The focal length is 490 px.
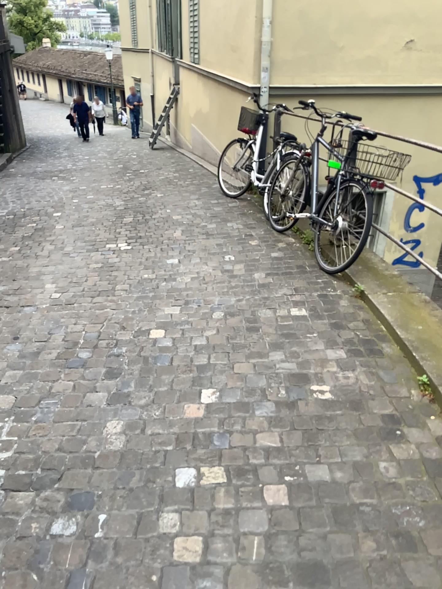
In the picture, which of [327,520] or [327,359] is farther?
[327,359]

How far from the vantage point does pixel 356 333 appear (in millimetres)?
2781

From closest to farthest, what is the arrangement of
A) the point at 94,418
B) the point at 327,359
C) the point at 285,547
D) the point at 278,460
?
the point at 285,547, the point at 278,460, the point at 94,418, the point at 327,359

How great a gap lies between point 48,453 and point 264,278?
2048 mm

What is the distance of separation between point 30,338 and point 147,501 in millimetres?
1514

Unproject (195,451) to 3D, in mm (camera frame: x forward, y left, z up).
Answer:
(1958, 98, -657)

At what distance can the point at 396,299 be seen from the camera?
10.2ft

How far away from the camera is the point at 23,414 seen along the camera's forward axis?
7.19 ft

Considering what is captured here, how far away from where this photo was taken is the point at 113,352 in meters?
2.68

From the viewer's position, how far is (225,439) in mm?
2016

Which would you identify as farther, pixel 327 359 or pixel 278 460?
pixel 327 359

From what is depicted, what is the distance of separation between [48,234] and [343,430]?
3754 millimetres

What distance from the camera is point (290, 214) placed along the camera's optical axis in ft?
14.5

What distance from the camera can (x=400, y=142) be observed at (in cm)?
336

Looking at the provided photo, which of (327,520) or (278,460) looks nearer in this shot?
(327,520)

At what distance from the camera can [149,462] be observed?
1.90 m

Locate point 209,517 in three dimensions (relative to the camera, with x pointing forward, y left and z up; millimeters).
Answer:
(1661, 36, -786)

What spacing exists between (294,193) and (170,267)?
1.38m

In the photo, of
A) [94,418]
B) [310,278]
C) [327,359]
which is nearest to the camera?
[94,418]

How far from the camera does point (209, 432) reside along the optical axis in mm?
2057

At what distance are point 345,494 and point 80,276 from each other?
268 cm

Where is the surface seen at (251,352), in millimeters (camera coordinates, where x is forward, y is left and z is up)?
(2648, -168, -349)

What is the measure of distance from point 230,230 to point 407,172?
6.02 feet
